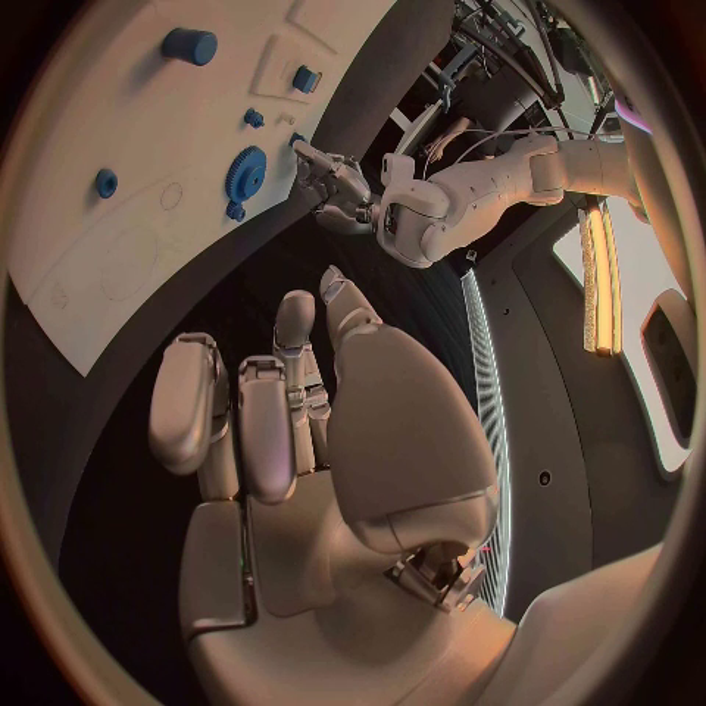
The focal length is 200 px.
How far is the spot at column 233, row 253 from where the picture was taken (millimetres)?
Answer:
303 mm or so.
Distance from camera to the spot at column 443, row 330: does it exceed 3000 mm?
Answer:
no
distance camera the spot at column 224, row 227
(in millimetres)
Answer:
I'd say 220 mm.
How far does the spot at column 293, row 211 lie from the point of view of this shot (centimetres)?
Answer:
Roughly 42.1 cm.
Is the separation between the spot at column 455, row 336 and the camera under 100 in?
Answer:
yes
